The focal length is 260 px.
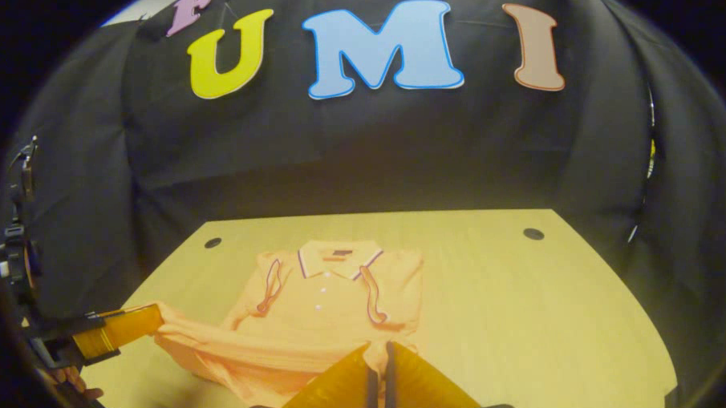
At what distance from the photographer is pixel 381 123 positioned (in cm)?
56.2

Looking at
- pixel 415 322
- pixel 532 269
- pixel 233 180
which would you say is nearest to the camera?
pixel 415 322

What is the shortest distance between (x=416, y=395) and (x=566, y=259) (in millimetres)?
496

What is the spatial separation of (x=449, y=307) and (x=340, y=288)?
0.592 feet

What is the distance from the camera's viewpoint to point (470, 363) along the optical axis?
233mm

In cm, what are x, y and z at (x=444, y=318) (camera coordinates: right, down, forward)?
(11.5, 18.1, 31.3)

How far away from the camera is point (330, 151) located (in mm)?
612

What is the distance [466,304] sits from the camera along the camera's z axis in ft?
1.094

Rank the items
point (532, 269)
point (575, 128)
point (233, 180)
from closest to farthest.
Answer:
point (532, 269)
point (575, 128)
point (233, 180)

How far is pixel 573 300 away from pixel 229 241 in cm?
77.2

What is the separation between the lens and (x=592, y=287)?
0.293m

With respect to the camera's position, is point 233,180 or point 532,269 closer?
point 532,269

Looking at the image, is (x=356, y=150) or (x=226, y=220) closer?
(x=356, y=150)

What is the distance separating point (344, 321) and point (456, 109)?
52.8cm

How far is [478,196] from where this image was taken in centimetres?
61.7

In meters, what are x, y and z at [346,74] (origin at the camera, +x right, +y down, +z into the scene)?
(-0.043, -0.339, 0.519)

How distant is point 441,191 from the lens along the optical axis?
625 mm

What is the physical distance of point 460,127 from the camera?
0.536 meters

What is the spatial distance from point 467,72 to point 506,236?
16.75 inches

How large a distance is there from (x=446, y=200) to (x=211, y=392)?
0.664 meters

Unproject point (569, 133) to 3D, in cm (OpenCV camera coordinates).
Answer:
(52.1, -23.8, 48.3)

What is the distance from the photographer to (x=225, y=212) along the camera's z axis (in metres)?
0.740

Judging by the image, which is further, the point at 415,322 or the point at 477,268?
the point at 477,268
